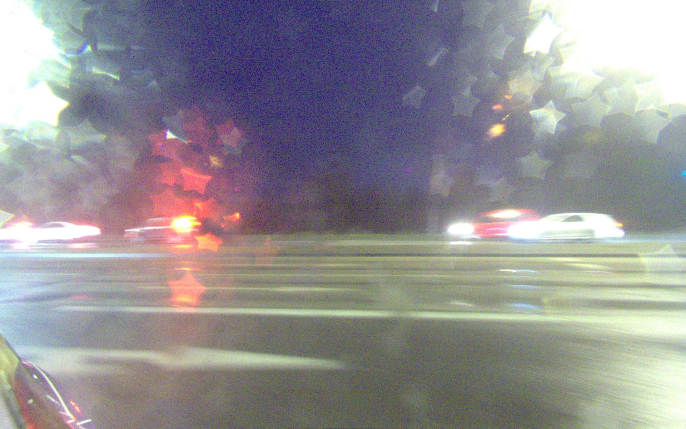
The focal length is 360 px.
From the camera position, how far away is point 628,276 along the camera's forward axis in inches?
293

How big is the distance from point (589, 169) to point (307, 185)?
2991 centimetres

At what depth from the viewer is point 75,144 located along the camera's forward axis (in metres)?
41.1

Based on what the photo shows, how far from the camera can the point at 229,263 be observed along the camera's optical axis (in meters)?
10.6

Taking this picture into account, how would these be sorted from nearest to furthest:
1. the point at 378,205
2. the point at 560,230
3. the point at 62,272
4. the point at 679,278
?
the point at 679,278 < the point at 62,272 < the point at 560,230 < the point at 378,205

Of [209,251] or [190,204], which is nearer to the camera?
[209,251]

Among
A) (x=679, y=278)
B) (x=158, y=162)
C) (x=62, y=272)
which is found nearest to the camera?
(x=679, y=278)

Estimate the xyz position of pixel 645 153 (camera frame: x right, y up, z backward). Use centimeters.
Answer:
(2698, 514, -3128)

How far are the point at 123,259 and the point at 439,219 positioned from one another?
87.2 feet

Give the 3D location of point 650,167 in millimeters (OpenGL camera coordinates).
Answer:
(27789, 3928, -31709)

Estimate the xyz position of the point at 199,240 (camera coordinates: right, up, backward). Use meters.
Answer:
(-8.22, -1.54, -21.18)

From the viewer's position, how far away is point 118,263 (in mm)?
11095

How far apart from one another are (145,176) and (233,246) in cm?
3118

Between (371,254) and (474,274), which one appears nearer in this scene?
(474,274)

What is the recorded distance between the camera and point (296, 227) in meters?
36.0

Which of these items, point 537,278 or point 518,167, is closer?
point 537,278

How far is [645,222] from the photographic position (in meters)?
32.3

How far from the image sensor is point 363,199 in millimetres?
34908

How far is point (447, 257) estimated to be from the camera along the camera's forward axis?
10.9 meters

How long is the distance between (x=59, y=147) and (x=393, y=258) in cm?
4511

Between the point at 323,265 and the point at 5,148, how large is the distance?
177 feet

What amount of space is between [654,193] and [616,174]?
371 centimetres

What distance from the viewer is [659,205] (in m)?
35.7
